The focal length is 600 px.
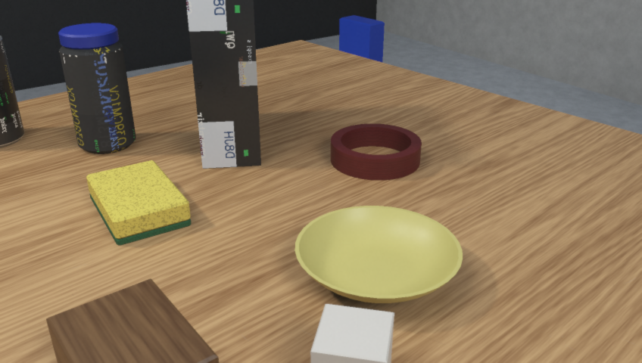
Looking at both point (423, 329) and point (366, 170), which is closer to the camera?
point (423, 329)

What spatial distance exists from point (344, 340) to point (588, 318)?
195 mm

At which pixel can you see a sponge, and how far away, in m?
[138,202], 0.527 m

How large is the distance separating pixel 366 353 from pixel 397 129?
1.251 ft

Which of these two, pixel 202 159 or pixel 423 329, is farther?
pixel 202 159

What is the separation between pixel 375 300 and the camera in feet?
1.355

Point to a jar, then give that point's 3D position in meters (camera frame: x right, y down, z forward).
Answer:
(97, 87), at (-0.236, -0.099, 0.638)

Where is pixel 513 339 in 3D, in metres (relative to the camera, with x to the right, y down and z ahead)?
(0.130, 0.107, 0.409)

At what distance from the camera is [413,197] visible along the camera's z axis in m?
0.588

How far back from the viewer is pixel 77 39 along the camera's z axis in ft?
2.019

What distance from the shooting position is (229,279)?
1.539 feet

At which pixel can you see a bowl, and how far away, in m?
(378, 253), 0.494 m

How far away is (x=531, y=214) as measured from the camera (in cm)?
55.9

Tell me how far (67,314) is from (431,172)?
405 mm

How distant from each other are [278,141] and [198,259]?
24.8 centimetres

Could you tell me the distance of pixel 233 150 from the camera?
63.8 cm

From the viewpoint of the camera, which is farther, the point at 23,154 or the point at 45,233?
the point at 23,154

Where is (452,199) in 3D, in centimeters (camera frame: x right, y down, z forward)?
(12.7, 1.7, 58.5)

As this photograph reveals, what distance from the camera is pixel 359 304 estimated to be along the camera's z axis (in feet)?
1.451

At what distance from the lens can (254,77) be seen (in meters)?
0.606
